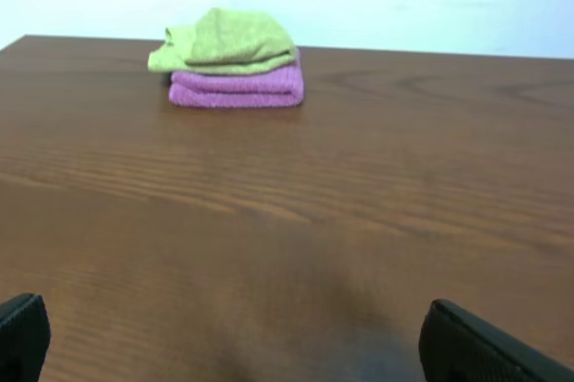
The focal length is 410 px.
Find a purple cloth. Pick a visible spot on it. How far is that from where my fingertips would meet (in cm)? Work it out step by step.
Where the fingertips would meet: pixel (226, 317), depth ~ 9.5 cm
Purple cloth: pixel (271, 89), depth ~ 44.1 cm
Ahead = object depth - fingertip depth = 44.1 - 9.5 = 34.6 cm
Right of the fingertips ~ 4.5 cm
Down from the fingertips ~ -12.5 cm
Total distance = sqrt(ahead**2 + right**2 + down**2) = sqrt(34.6**2 + 4.5**2 + (-12.5)**2) = 37.1 cm
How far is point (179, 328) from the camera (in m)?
0.256
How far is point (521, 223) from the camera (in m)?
0.306
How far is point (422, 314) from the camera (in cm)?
25.3
